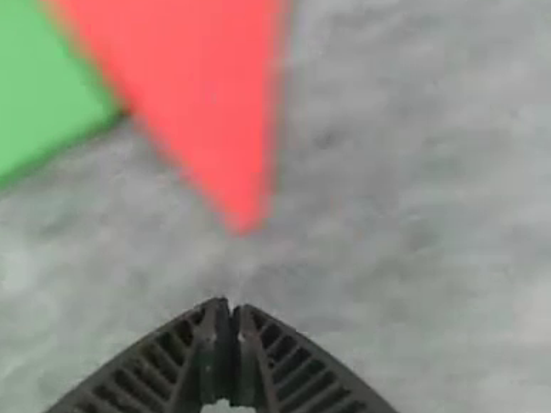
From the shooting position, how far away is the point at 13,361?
12.8cm

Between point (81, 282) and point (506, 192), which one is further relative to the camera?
point (506, 192)

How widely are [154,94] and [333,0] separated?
0.165ft

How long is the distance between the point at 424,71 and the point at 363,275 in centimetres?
5.2

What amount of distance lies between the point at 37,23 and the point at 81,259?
4.8 centimetres

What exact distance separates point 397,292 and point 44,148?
0.08 m

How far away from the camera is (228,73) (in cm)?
14.0

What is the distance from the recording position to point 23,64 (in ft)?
0.41

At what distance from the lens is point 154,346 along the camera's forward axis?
0.11 m

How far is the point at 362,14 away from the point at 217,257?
68mm

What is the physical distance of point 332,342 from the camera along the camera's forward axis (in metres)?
0.15

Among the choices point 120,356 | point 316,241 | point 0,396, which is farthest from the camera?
point 316,241

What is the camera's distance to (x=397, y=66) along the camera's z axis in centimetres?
15.7

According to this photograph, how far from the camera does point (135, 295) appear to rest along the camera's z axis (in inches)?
5.33

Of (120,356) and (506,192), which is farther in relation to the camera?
(506,192)

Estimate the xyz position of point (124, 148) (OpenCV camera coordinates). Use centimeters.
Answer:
(-3.2, -1.2, 13.8)

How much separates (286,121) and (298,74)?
1.2 cm

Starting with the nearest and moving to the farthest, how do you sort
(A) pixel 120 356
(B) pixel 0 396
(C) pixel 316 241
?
(A) pixel 120 356 → (B) pixel 0 396 → (C) pixel 316 241

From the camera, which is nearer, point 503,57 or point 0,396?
point 0,396

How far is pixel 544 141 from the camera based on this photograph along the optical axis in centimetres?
16.7

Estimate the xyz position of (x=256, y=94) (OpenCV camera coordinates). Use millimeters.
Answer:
(-4, -24, 141)

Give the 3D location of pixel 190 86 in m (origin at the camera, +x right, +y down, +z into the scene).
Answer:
(-0.018, -0.026, 0.137)

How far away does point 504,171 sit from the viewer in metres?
0.16
